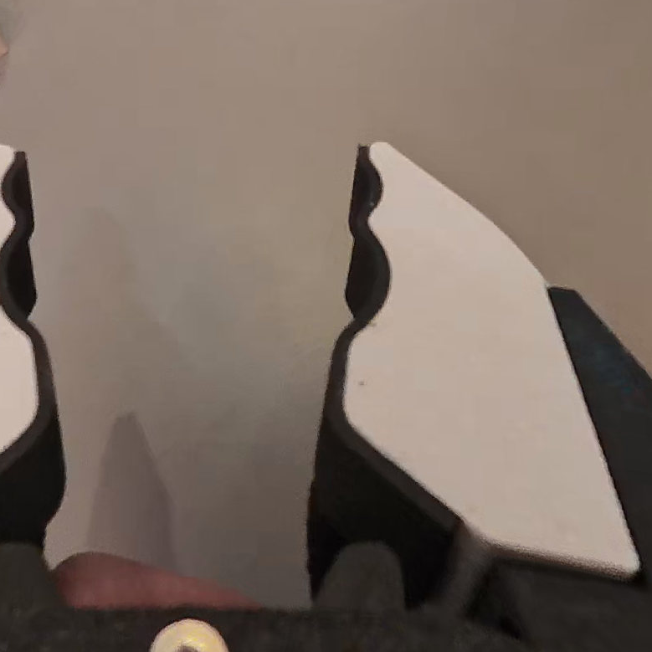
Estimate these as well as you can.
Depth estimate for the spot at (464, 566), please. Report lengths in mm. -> 71
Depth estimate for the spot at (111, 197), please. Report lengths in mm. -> 208
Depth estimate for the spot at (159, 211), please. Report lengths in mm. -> 205
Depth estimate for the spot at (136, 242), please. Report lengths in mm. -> 202
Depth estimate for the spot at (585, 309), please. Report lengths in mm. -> 95
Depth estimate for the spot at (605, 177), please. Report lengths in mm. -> 202
